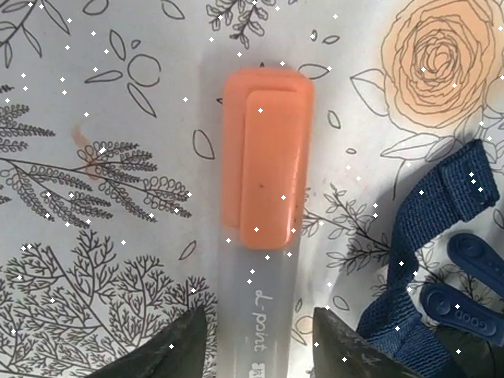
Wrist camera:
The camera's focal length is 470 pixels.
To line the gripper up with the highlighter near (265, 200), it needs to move 4 millimeters right.
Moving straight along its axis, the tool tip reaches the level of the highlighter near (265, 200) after 10 millimeters.
